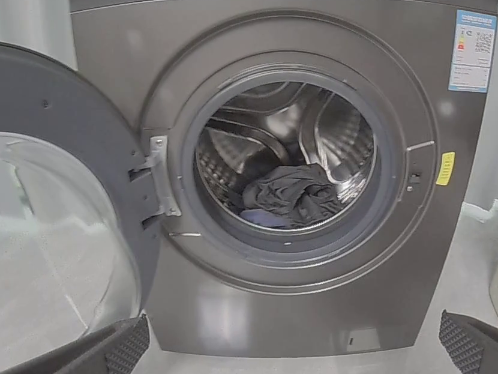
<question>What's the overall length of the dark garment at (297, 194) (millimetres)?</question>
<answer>193mm</answer>
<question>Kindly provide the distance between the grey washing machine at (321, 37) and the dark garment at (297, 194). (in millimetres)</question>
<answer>322mm</answer>
